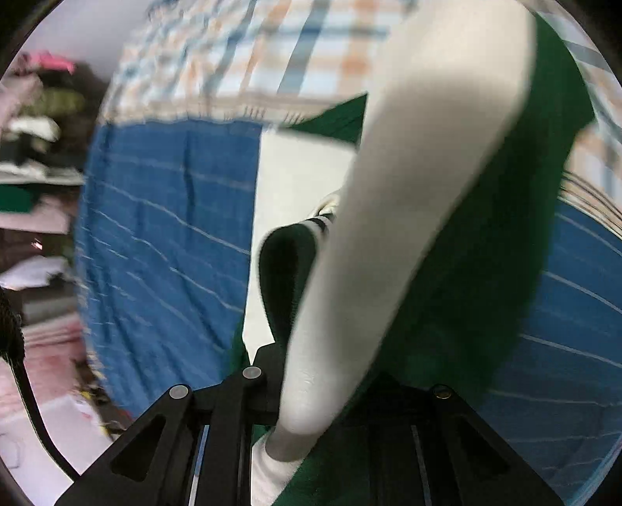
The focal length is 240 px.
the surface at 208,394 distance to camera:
65 mm
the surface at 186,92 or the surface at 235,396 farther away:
The surface at 186,92
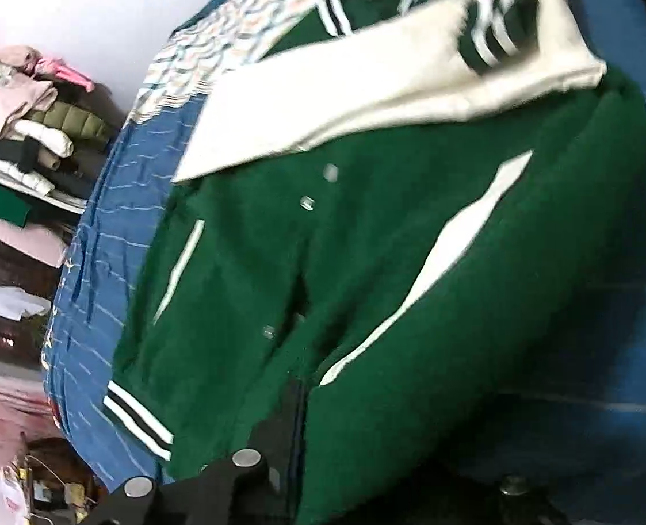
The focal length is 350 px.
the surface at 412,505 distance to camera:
61 mm
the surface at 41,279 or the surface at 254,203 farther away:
The surface at 41,279
